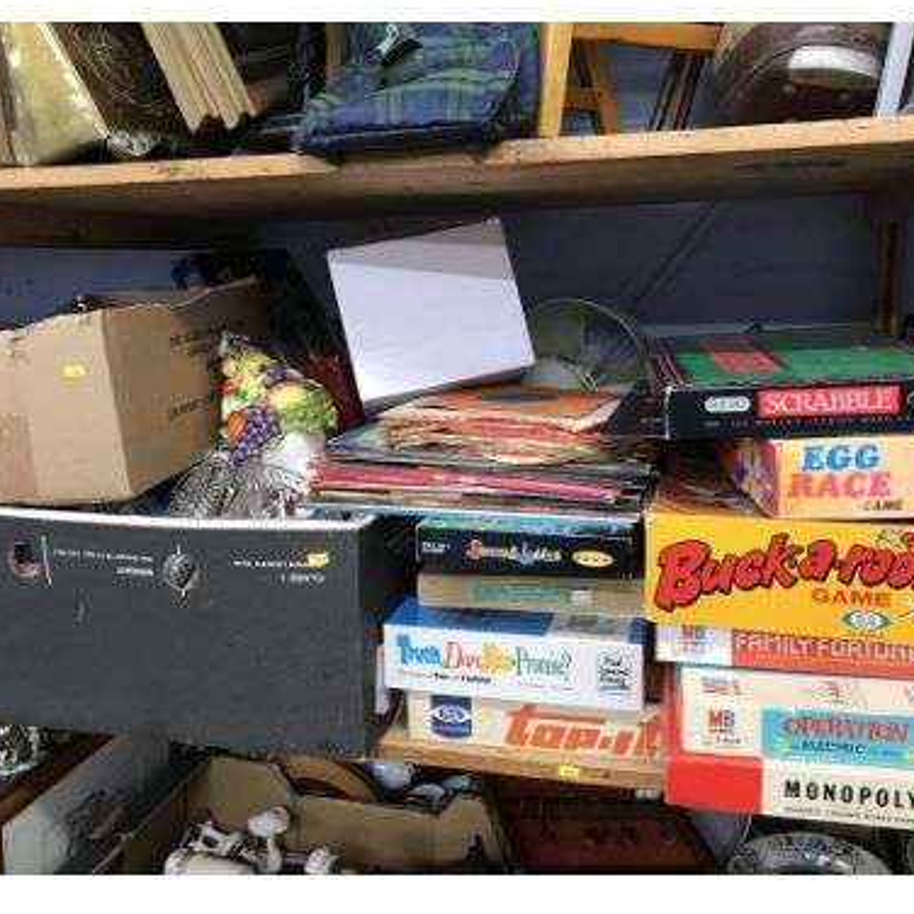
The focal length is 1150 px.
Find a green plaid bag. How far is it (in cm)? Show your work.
Pixel: (426, 88)
Edges: (305, 113), (536, 66)
Span in pixels = √((536 - 305)² + (113 - 66)²) = 236 px
Actual span ≈ 28.0 cm
Distance = focal length × actual span / span in pixels = 1150 × 28.0 / 236 = 136.4 cm
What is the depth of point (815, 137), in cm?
128.0
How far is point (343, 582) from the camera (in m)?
1.410
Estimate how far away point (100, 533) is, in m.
1.462
